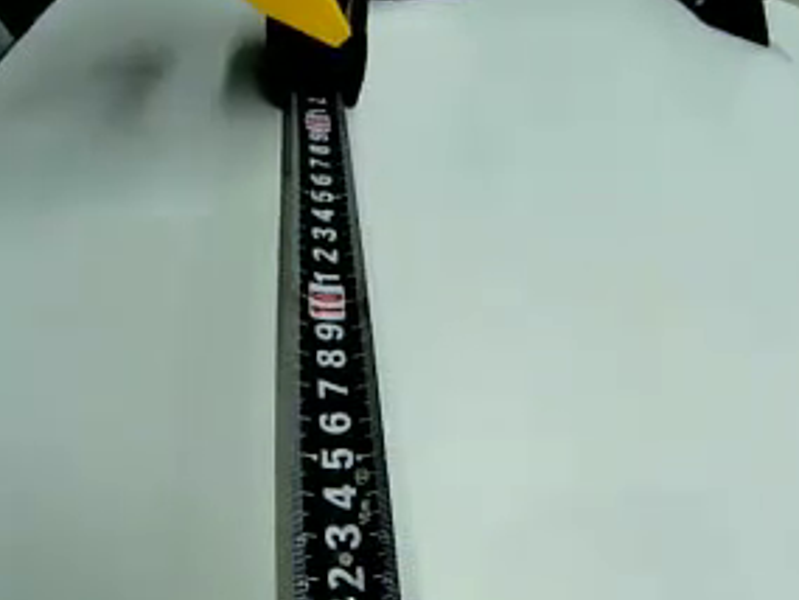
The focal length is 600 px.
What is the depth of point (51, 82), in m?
0.27
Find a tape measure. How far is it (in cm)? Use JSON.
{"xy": [343, 545], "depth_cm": 12.4}
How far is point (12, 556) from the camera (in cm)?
13.1
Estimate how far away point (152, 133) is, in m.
0.24
